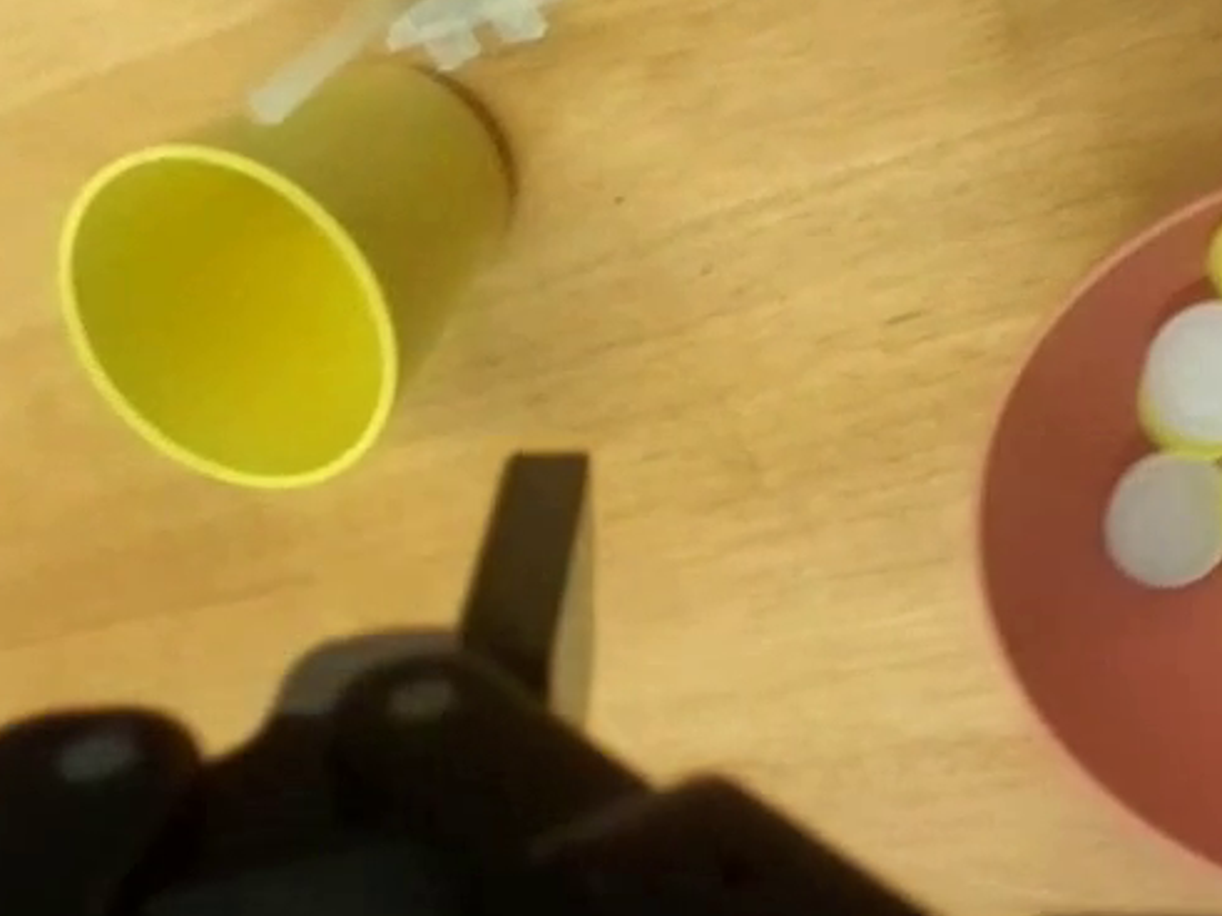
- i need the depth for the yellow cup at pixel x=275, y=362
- 41.4cm
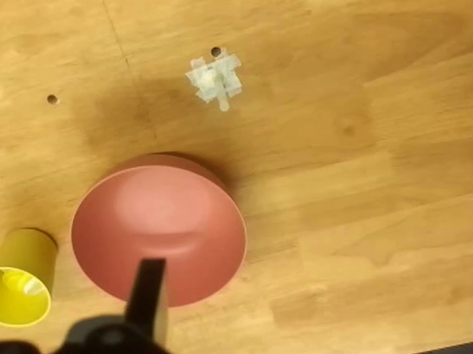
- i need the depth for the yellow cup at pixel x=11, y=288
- 62.0cm
